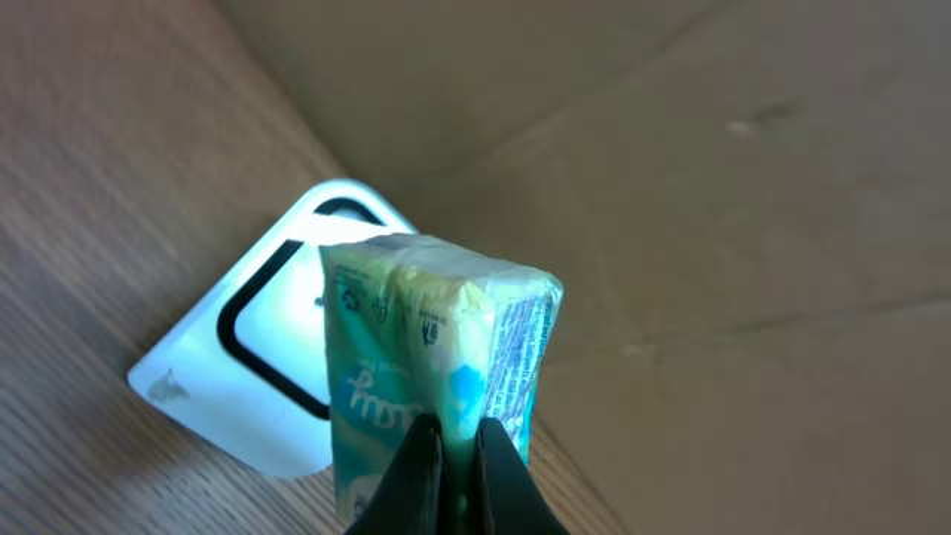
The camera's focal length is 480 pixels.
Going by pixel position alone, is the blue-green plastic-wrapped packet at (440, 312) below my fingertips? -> no
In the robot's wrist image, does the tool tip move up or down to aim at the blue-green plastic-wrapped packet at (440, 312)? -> up
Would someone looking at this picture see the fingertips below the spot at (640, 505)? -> no
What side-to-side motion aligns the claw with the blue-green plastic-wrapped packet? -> 0.5 cm to the left
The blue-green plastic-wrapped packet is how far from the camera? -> roughly 8.8 cm
